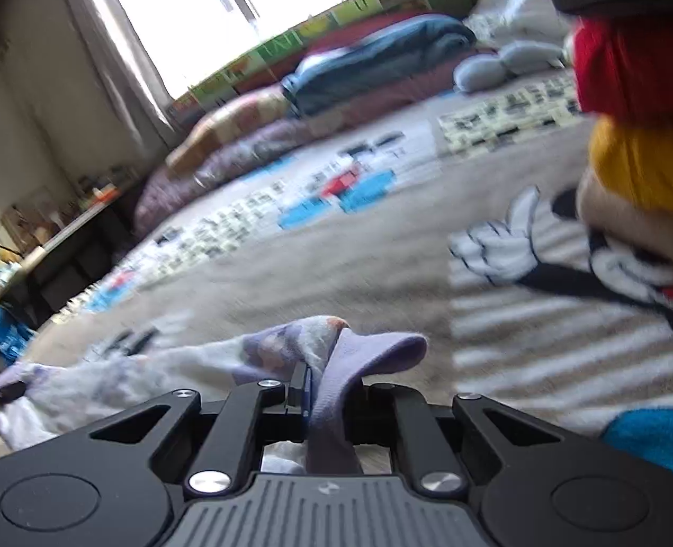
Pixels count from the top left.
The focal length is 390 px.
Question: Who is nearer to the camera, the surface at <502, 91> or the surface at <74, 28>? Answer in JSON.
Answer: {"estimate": "surface at <502, 91>"}

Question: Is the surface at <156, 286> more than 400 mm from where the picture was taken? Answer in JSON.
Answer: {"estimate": true}

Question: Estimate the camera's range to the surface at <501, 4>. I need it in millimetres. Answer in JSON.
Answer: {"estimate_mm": 945}

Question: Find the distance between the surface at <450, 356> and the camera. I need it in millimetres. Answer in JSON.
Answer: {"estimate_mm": 221}

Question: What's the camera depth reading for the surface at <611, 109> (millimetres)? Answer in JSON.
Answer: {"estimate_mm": 160}

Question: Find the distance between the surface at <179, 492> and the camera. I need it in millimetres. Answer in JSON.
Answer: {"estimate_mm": 54}

